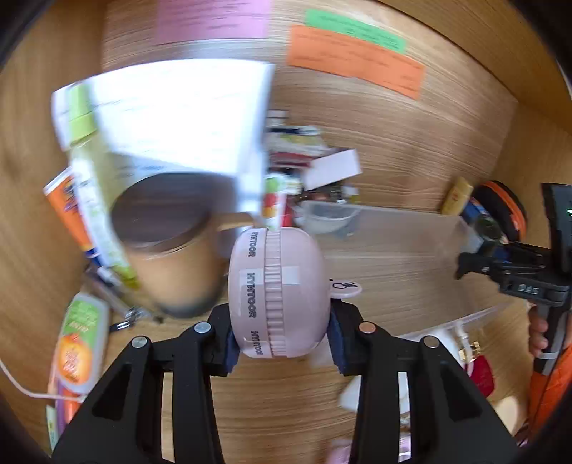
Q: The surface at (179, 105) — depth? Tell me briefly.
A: 10 cm or so.
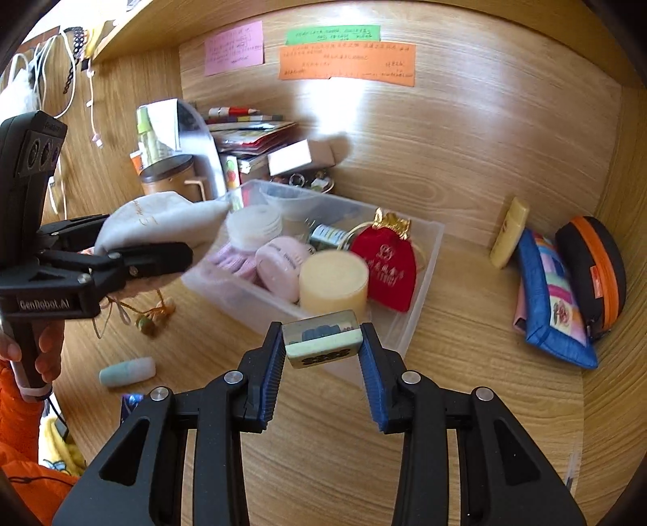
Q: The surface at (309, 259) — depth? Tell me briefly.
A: 20 cm or so.
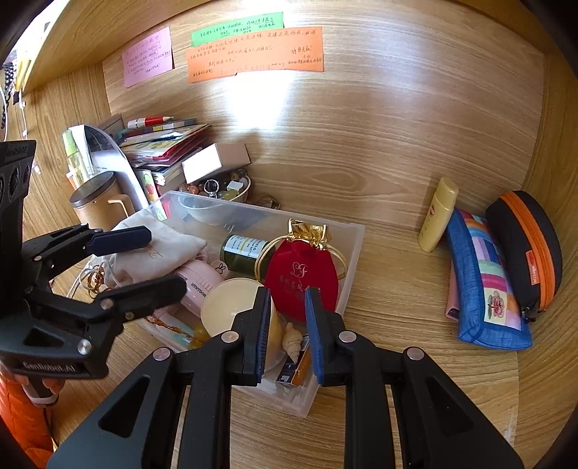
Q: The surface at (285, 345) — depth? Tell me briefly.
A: 17 cm or so.
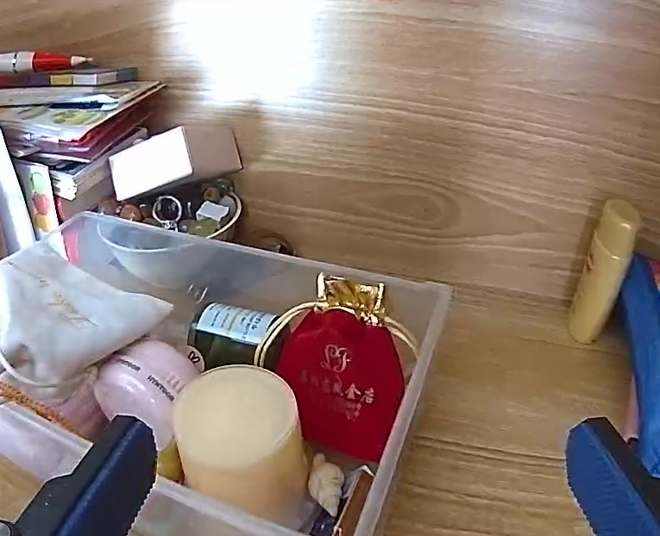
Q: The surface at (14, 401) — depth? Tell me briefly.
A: 20 cm or so.
